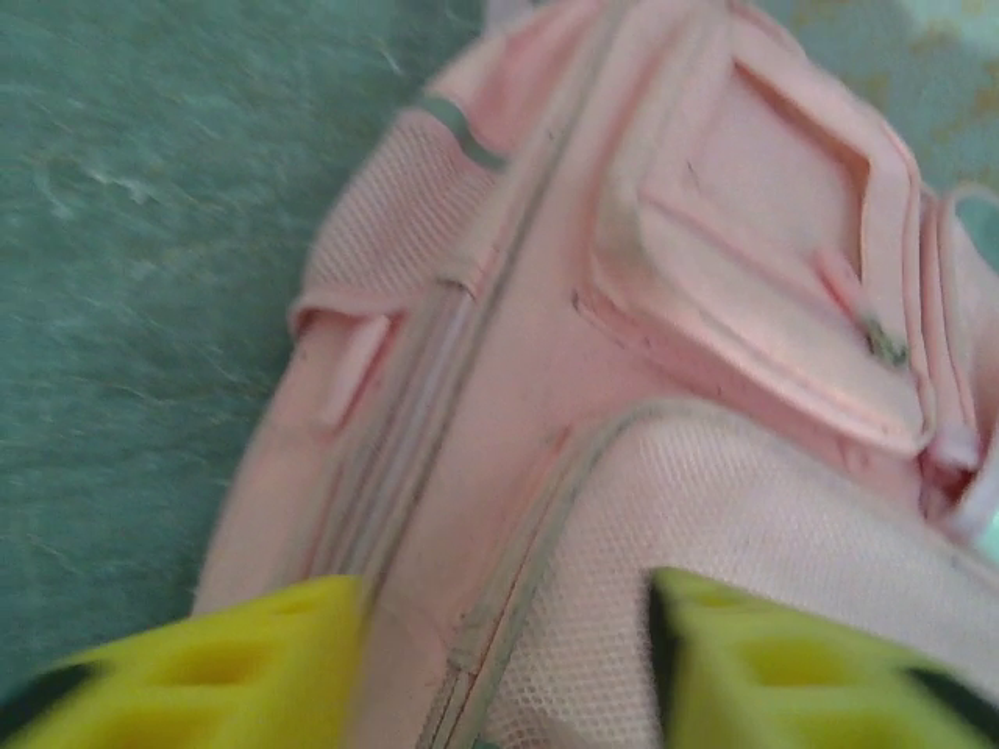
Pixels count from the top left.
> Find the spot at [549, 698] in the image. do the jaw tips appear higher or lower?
higher
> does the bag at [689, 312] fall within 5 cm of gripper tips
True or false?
false
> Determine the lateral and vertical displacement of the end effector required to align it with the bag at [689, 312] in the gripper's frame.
right: 4.4 cm, then up: 2.3 cm
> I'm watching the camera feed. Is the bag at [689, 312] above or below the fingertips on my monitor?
above
